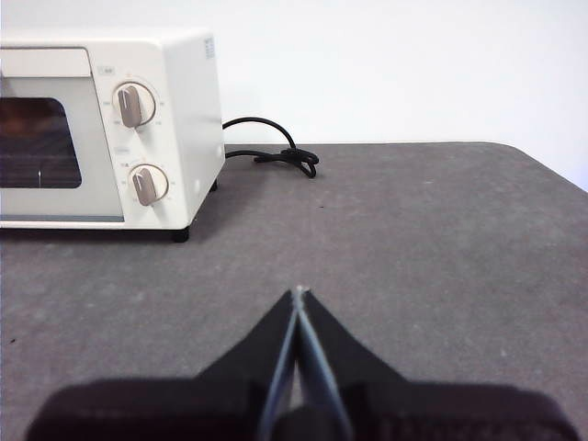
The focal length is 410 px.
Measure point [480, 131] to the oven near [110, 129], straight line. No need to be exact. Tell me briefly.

Estimated: 662 mm.

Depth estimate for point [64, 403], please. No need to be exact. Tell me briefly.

53 mm.

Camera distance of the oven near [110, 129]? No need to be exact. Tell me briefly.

Estimated at 374 mm.

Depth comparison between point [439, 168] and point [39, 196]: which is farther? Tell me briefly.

Farther: point [439, 168]

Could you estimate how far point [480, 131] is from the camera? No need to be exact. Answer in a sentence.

Point [480, 131] sits about 787 mm away.

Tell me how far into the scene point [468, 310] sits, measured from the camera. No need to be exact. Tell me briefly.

Looks like 355 mm.

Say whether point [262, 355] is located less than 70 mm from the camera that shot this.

No.

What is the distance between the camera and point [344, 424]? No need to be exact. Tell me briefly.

Approximately 70 mm.

